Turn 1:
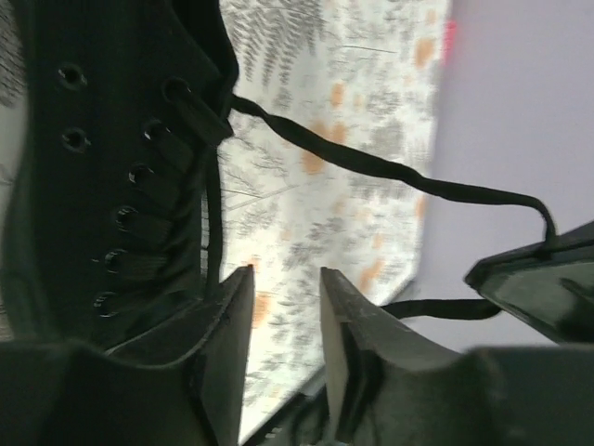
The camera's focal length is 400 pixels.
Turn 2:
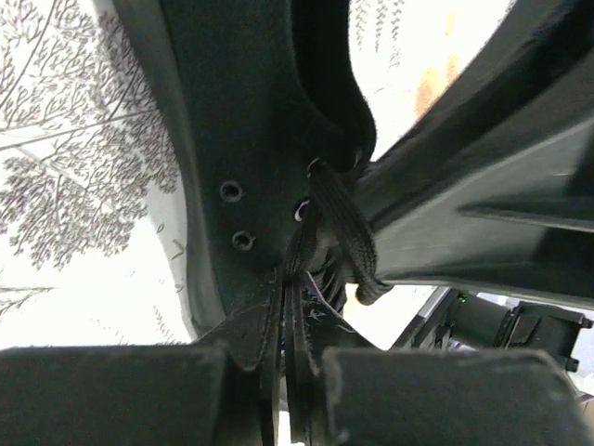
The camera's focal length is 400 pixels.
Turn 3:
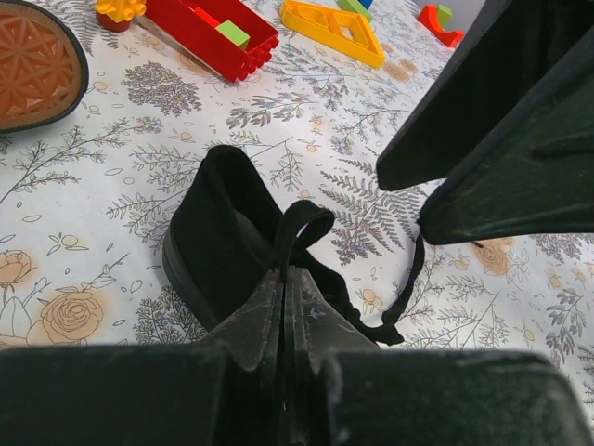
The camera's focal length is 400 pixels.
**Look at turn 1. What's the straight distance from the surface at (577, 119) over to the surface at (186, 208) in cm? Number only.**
61.2

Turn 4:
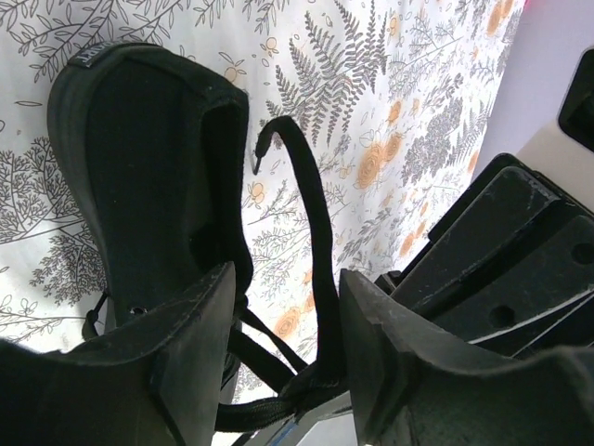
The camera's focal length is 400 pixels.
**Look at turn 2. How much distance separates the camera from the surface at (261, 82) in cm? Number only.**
11.6

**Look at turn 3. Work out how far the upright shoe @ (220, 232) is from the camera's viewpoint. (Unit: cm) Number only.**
19.0

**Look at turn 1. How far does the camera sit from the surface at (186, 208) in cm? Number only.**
15.8

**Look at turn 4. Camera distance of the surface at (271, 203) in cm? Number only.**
28.8

